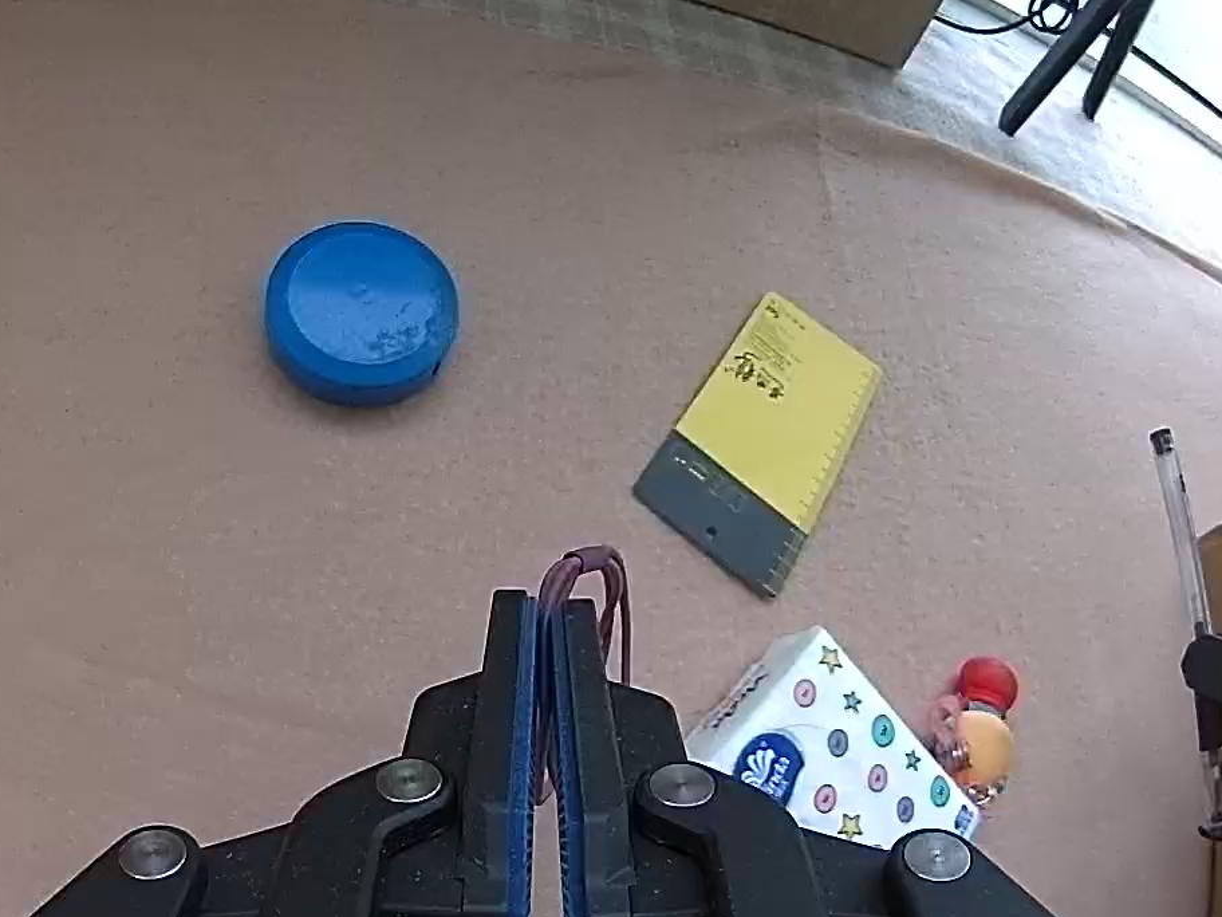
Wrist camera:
Query: To slide the blue round lid away from the centre of the photo, which side of it should I push, right or left?
Result: Right.
Query: A card covers exactly one half of the image, left or right. Which half must it be if the blue round lid is hidden?
Result: Left.
